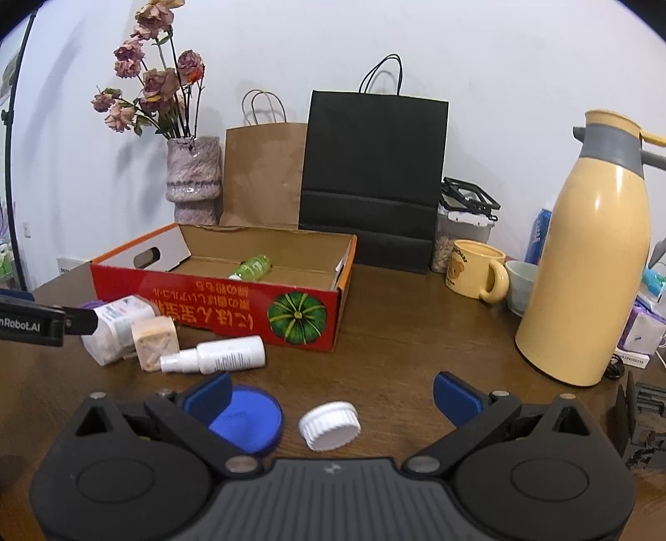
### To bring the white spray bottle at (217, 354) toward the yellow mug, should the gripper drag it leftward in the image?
no

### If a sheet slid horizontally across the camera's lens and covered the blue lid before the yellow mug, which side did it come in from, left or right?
left

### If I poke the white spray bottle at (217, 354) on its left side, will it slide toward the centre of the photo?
yes

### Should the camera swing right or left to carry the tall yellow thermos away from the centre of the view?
left

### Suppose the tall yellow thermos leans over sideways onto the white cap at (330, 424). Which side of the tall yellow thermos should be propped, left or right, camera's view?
left

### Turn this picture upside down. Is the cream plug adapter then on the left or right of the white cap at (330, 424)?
right

